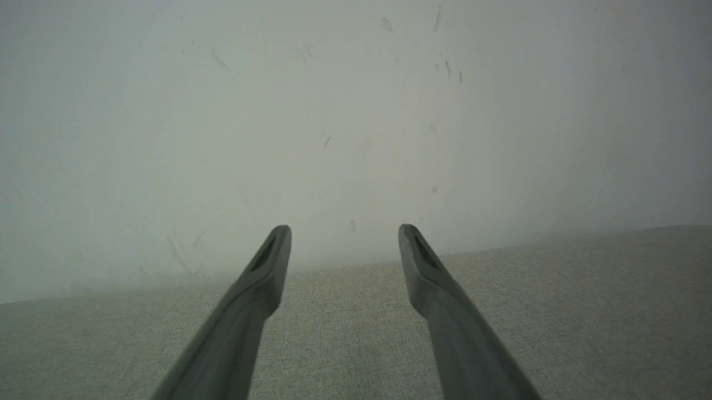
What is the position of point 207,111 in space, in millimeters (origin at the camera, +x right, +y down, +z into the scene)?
(-175, -95, 322)

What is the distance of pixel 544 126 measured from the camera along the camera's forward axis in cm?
40.8

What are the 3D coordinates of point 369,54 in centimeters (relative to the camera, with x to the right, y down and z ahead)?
(1.7, -16.7, 33.0)

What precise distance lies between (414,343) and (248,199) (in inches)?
11.04

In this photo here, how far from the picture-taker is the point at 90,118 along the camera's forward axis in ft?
0.99

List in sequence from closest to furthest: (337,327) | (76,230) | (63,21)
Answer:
(337,327) < (63,21) < (76,230)

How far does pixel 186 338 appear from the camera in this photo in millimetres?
211

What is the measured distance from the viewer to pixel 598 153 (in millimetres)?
442

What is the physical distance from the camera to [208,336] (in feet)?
0.20

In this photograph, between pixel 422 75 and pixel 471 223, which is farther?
pixel 471 223

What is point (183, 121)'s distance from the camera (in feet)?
1.05

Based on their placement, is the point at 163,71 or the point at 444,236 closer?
the point at 163,71

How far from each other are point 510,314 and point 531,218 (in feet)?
1.07

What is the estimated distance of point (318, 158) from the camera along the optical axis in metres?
0.37

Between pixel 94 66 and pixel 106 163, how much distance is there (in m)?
0.11

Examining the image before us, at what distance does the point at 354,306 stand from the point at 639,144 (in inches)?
22.45

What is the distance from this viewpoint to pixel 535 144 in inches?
16.35

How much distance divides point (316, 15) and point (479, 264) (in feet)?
1.05

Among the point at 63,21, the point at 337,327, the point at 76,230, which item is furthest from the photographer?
the point at 76,230

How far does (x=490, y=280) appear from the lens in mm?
239

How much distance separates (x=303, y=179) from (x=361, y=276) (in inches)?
6.50

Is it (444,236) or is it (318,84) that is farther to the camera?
(444,236)

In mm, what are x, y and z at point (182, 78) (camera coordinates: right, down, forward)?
(-195, -129, 304)
